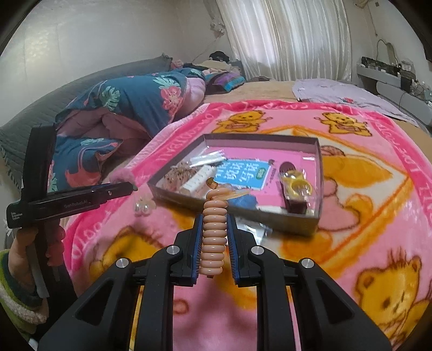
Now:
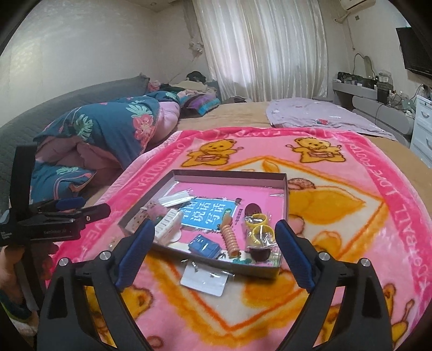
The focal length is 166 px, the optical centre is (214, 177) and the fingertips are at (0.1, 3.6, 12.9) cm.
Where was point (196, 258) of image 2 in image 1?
[233, 210]
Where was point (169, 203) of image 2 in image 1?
[202, 162]
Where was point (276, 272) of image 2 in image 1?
[314, 227]
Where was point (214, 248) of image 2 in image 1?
[251, 200]
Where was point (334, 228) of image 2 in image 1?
[366, 192]
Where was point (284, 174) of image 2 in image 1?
[316, 138]
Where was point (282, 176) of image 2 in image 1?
[314, 140]
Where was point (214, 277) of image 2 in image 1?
[251, 230]
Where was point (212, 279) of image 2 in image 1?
[249, 233]
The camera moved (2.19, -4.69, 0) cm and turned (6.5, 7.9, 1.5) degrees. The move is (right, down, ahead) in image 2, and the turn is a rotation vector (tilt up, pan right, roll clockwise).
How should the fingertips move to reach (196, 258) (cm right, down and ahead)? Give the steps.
Same point in image 1: (233, 210)
Lens distortion: too large to triangulate
Depth ≈ 21.2 cm
Right of the camera ≈ -2.4 cm
Down from the camera ≈ 11.4 cm
Offset = (right, down, depth) - fingertips = (-2.4, 11.4, 21.2) - (0.1, 3.6, 12.9) = (-2.5, 7.8, 8.3) cm
If I closed now, would that point be between the fingertips? no
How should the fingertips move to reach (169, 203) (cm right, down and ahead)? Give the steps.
Same point in image 1: (202, 162)
Lens distortion: small
With the camera's turn undone = (202, 162) rotated by (-6.5, -7.9, -1.5) degrees = (179, 181)
Disparity in y = 181 - 203 = -22 px
Pixels from centre = 181 - 177 = 4 px
Depth = (focal length * move down - pixels from centre * move ahead) / disparity = (166 * (-4.69) - 4 * 0) / (-22) = (-778.54 - 0) / (-22) = -778.54 / (-22) = 35.4 cm
Right of the camera ≈ -9.8 cm
Down from the camera ≈ 5.9 cm
Offset = (right, down, depth) - fingertips = (-9.8, 5.9, 35.4) - (0.1, 3.6, 12.9) = (-9.9, 2.3, 22.5) cm
If I closed now, would that point be between the fingertips? no
